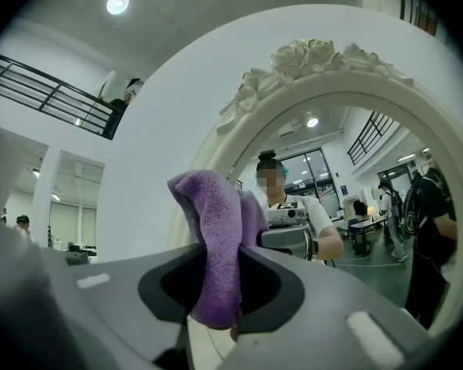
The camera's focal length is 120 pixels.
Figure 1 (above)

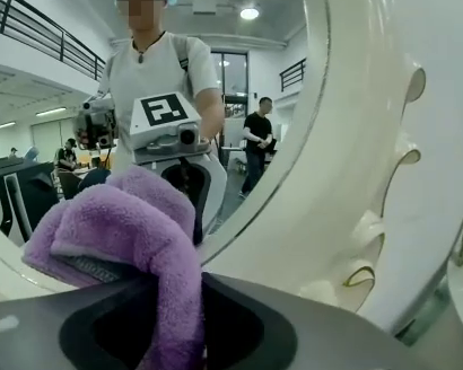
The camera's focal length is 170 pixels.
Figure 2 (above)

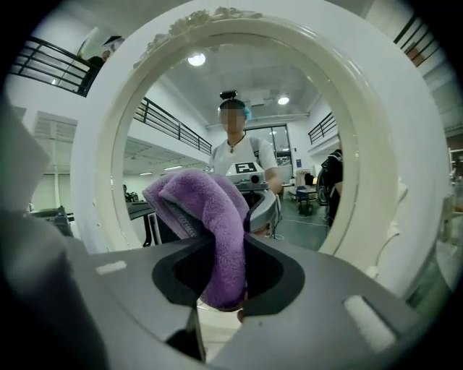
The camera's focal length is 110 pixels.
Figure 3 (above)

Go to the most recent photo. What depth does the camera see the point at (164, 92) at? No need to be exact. 2.74 m
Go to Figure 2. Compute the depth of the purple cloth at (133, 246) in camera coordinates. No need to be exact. 0.08 m
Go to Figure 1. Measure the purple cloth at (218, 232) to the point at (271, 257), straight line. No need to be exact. 0.05 m
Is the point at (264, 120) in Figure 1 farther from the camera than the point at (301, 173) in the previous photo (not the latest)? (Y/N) Y
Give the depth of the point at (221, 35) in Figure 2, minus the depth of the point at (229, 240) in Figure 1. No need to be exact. 4.53 m
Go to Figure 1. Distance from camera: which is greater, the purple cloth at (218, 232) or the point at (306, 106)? the point at (306, 106)
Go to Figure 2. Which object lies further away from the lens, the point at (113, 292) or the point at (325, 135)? the point at (325, 135)
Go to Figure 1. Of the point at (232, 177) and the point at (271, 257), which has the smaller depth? the point at (271, 257)
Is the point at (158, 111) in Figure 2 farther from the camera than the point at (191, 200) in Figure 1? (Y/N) Y
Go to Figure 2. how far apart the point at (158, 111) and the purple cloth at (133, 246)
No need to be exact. 0.18 m
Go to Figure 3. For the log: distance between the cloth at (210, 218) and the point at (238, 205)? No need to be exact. 0.03 m
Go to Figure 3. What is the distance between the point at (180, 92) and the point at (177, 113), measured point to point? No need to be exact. 1.02 m
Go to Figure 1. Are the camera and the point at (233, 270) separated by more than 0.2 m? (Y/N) N
